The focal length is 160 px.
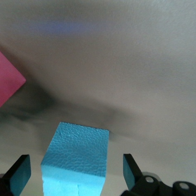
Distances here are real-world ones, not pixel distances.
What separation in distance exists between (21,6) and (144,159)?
206 mm

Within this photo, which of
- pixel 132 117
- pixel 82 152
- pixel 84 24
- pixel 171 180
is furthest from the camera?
pixel 171 180

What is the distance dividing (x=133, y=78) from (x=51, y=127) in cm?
11.1

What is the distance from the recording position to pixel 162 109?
0.517 feet

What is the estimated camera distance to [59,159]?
5.33 inches

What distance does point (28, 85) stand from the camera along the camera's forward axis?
0.16m

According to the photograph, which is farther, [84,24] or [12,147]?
[12,147]

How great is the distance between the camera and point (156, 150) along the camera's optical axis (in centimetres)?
18.8

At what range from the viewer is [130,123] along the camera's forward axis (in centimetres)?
17.1

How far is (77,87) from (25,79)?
0.177ft

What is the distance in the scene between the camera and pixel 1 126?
196mm

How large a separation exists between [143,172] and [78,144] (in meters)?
0.10

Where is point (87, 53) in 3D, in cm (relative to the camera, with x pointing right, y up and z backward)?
(-0.9, 3.8, -13.5)

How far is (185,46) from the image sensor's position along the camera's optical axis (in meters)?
0.12

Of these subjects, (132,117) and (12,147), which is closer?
(132,117)

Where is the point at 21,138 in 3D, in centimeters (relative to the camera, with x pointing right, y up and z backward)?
(-10.2, -5.4, -20.4)

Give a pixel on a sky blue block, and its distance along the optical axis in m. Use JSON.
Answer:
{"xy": [76, 157], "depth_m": 0.140}

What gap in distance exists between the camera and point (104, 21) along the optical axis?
120 millimetres
